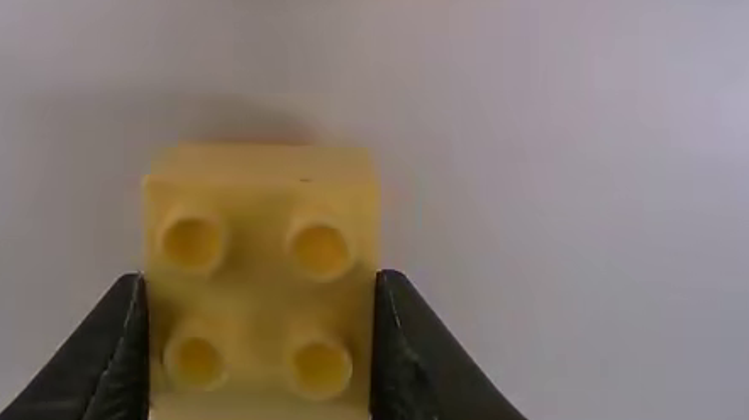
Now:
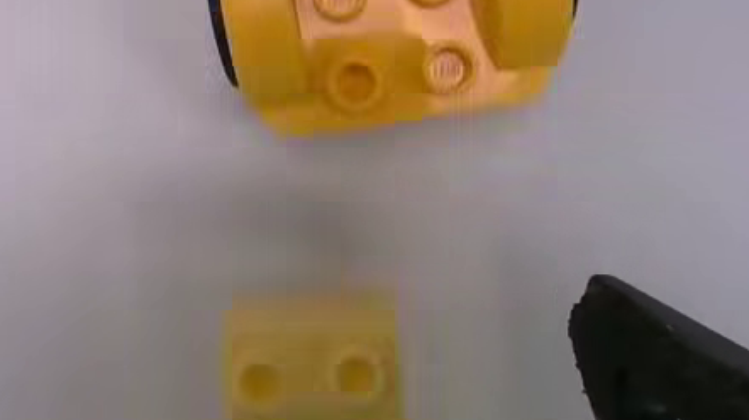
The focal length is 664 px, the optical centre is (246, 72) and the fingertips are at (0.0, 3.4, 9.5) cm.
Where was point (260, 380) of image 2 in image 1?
[193, 239]
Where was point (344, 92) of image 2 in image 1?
out of view
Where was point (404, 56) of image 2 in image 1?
out of view
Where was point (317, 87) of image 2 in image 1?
out of view
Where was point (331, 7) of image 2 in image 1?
out of view
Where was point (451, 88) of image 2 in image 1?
out of view
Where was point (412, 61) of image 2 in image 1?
out of view
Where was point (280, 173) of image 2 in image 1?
out of view
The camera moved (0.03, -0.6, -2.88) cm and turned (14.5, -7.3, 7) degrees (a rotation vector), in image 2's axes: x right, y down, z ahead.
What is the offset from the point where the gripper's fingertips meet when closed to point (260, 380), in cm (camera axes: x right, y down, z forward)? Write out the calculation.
Match in image 1: (193, 239)
Lens distortion: small
With the camera's turn undone = (193, 239) rotated by (-14.5, 7.3, -7) degrees = (311, 435)
Parallax in y = 435 − 380 = 55 px
Pixels from centre = 435 − 72 = 363 px
Depth = (focal length × move down − pixels from centre × move ahead) / parallax = (664 × (-0.6) − 363 × (-2.88)) / 55 = (-398.4 − (-1045.44)) / 55 = 647.04 / 55 = 11.8 cm
Right of the camera = (x − centre x) × depth / focal length = (260 − 246) × 11.8 / 664 = 0.2 cm
Down from the camera = (y − centre y) × depth / focal length = (380 − 72) × 11.8 / 664 = 5.5 cm
Offset = (right, down, depth) − fingertips = (0.2, 5.5, 11.8) − (0.0, 3.4, 9.5) = (0.2, 2.1, 2.3) cm
Would closing now pinch that exact spot? no
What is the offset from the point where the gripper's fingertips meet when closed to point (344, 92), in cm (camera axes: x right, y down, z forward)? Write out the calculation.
Match in image 1: out of view, so can't triangulate
Estimated depth ≈ 11.4 cm
Right of the camera = (x − centre x) × depth / focal length = (344 − 246) × 11.4 / 664 = 1.7 cm
Down from the camera = (y − centre y) × depth / focal length = (92 − 72) × 11.4 / 664 = 0.3 cm
Offset = (right, down, depth) − fingertips = (1.7, 0.3, 11.4) − (0.0, 3.4, 9.5) = (1.7, -3.1, 1.9) cm
Would closing now pinch that exact spot? no
